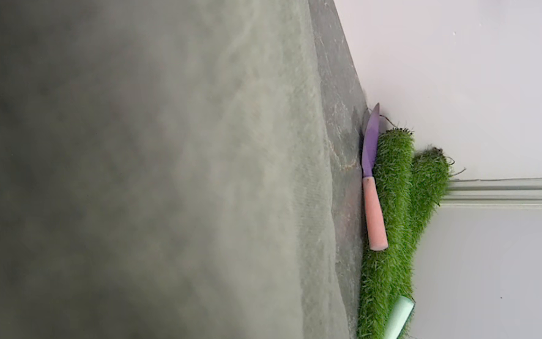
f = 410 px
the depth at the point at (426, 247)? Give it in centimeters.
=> ~79.7 cm
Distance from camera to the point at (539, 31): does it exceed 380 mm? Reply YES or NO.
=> YES
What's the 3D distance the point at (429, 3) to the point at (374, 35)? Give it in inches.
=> ~3.0 in
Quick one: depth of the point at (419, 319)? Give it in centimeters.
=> ~73.2 cm
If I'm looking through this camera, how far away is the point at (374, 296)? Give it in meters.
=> ~0.599 m
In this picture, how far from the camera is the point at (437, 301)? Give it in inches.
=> ~29.0 in
